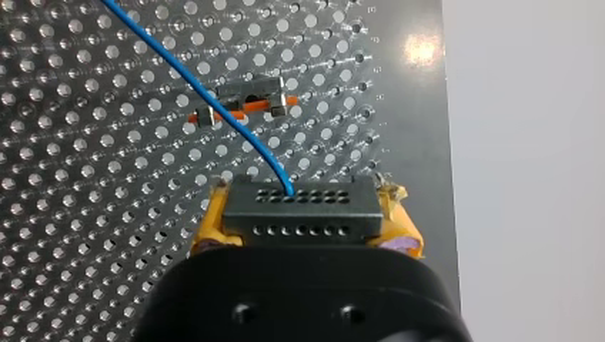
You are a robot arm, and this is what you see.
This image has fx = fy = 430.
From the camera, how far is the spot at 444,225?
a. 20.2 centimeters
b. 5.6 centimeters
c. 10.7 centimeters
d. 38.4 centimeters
d. 38.4 centimeters
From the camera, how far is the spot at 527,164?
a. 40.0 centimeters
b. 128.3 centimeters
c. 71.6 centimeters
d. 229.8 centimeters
a. 40.0 centimeters
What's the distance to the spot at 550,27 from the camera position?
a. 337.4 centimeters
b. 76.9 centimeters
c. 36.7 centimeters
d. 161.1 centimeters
c. 36.7 centimeters
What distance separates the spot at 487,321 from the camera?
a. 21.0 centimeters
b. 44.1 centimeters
b. 44.1 centimeters
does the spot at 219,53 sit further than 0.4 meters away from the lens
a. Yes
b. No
b. No
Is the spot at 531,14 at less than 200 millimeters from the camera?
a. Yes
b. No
b. No
